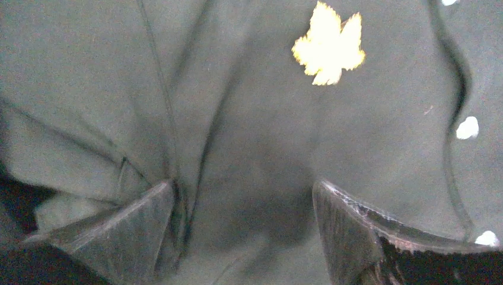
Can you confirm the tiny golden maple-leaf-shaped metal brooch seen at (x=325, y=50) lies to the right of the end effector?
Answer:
Yes.
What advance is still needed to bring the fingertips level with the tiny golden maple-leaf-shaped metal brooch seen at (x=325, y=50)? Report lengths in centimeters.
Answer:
5.8
